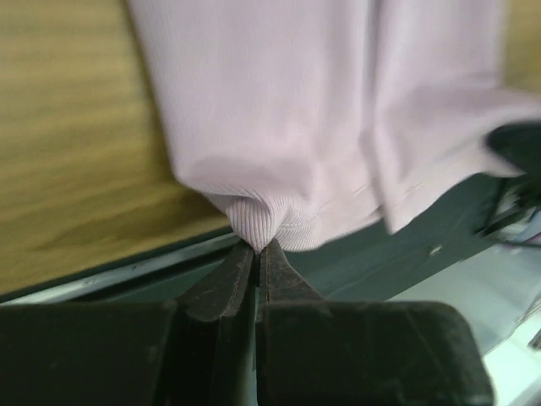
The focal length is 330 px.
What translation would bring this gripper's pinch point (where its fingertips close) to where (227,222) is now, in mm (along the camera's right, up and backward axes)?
(-18, 8, -29)

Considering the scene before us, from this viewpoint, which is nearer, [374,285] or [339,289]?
[339,289]

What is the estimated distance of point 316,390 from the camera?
0.095 feet

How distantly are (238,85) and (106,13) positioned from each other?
0.050m

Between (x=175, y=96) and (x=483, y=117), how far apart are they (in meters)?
0.163

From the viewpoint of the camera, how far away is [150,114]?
0.427ft

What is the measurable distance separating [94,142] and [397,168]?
15.5 centimetres

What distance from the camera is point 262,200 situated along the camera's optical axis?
0.436 feet

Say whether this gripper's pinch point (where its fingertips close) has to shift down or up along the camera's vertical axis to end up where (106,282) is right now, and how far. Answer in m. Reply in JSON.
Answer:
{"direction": "down", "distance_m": 0.020}

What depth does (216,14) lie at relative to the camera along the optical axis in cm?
11.6

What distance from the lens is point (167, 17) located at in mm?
109

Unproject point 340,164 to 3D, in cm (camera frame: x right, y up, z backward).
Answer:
(3.6, 2.3, -17.7)

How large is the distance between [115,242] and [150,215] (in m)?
0.020

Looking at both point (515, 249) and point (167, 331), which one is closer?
point (167, 331)

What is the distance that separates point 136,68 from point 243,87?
40mm

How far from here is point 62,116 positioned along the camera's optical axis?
4.55 inches

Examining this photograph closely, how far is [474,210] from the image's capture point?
1.090 feet

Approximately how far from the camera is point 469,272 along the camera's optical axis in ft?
1.371

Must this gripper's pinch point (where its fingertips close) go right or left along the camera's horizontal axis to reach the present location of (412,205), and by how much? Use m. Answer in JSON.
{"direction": "right", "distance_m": 0.092}

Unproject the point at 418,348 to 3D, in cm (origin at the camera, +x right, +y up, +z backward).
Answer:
(1.4, -1.3, -3.1)

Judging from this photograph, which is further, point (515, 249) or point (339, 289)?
point (515, 249)

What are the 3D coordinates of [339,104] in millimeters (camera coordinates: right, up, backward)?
(33, 51, -162)

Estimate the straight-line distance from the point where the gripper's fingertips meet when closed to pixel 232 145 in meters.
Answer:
0.045

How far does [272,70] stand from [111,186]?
0.270ft

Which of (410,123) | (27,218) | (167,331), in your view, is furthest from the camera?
(410,123)

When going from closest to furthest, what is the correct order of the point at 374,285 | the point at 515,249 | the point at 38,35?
the point at 38,35
the point at 374,285
the point at 515,249

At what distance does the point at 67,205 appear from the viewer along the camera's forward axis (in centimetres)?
13.2
